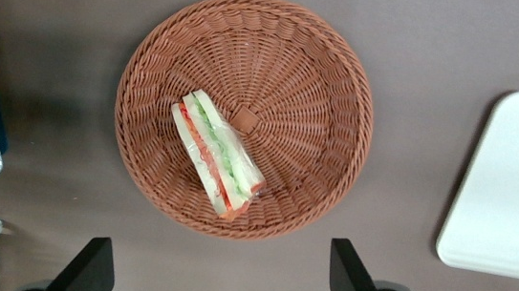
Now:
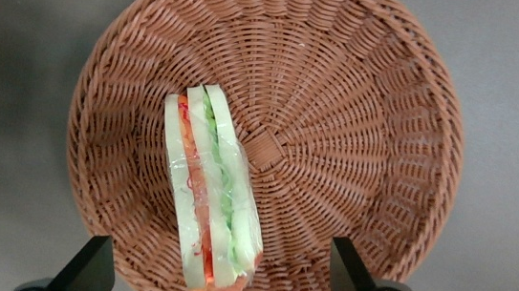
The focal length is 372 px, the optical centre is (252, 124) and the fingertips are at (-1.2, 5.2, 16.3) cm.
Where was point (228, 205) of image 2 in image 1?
[227, 163]
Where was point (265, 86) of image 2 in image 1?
[231, 79]
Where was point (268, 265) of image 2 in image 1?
[274, 192]
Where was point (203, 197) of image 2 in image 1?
[212, 163]
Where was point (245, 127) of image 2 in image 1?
[227, 109]
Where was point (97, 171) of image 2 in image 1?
[144, 166]
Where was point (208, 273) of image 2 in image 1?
[228, 204]
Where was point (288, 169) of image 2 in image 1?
[264, 127]
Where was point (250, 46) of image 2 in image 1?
[213, 56]
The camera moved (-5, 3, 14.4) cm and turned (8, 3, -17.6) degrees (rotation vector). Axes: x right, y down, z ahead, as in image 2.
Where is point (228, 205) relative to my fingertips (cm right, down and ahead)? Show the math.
In image 1: (227, 163)
Lens distortion: small
Without the rotation = (227, 163) rotated by (-8, -3, 17.6) degrees = (188, 203)
Disparity in x = 188 - 228 = -40 px
Pixels from centre = 188 - 252 = -64 px
Depth = (focal length * move right - pixels from centre * move ahead) / disparity = (372 * (-5) - (-64) * 14.4) / (-40) = (-1860 - (-921.6)) / (-40) = -938.4 / (-40) = 23.5 cm
Right of the camera = (x - centre x) * depth / focal length = (228 - 252) * 23.5 / 372 = -1.5 cm
Down from the camera = (y - centre y) * depth / focal length = (205 - 124) * 23.5 / 372 = 5.1 cm
From the fingertips = (right, down, depth) - fingertips = (-1.5, 5.1, 23.5) - (-1.2, 5.2, 16.3) = (-0.3, -0.1, 7.2) cm
Between the fingers? no
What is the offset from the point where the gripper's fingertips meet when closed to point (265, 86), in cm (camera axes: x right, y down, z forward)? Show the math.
In image 1: (231, 79)
Lens distortion: small
Without the rotation = (231, 79) rotated by (-8, -3, 17.6) degrees = (219, 123)
Disparity in x = 219 - 265 = -46 px
Pixels from centre = 219 - 252 = -33 px
Depth = (focal length * move right - pixels from centre * move ahead) / disparity = (372 * (-5) - (-33) * 14.4) / (-46) = (-1860 - (-475.2)) / (-46) = -1384.8 / (-46) = 30.1 cm
Right of the camera = (x - centre x) * depth / focal length = (265 - 252) * 30.1 / 372 = 1.1 cm
Down from the camera = (y - centre y) * depth / focal length = (86 - 124) * 30.1 / 372 = -3.1 cm
From the fingertips = (right, down, depth) - fingertips = (1.1, -3.1, 30.1) - (-1.2, 5.2, 16.3) = (2.3, -8.3, 13.8) cm
Between the fingers? no
